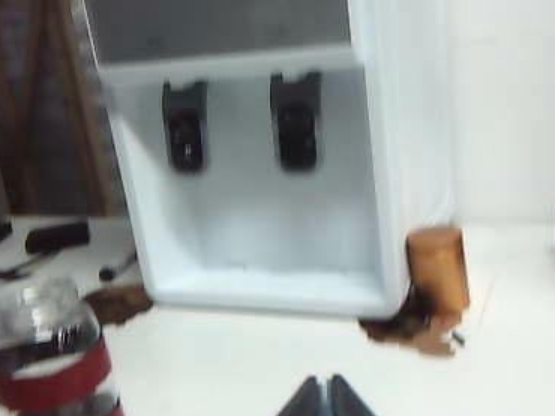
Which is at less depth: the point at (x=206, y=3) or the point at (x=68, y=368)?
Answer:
The point at (x=68, y=368), it seems.
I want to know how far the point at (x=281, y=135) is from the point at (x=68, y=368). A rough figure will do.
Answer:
~0.26 metres
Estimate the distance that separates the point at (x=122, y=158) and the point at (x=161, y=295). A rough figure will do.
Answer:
About 0.14 metres apart.
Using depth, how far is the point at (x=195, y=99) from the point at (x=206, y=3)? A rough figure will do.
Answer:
Roughly 0.09 metres.
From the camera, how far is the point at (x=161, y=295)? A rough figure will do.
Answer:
It's 0.66 metres away.
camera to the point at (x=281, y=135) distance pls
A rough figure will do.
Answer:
Roughly 0.55 metres.
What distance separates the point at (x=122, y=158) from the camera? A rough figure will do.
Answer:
The point at (x=122, y=158) sits about 0.62 metres away.
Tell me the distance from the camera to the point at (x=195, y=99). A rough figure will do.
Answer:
0.58 metres from the camera.
